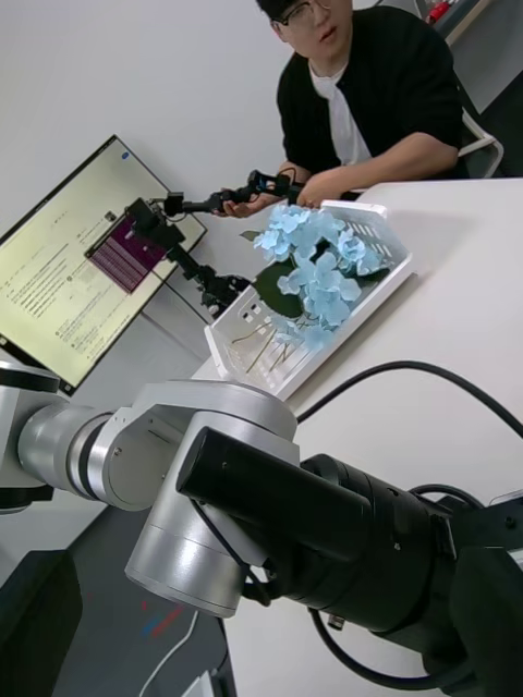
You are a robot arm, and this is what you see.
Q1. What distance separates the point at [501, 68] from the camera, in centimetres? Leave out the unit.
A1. 267.9

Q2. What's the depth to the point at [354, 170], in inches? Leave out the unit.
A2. 42.0

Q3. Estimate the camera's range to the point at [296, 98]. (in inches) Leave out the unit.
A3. 46.3

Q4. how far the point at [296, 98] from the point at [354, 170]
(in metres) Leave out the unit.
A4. 0.301

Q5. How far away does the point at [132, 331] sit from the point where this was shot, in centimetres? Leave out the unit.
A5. 240.8

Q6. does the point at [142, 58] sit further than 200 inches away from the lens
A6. no

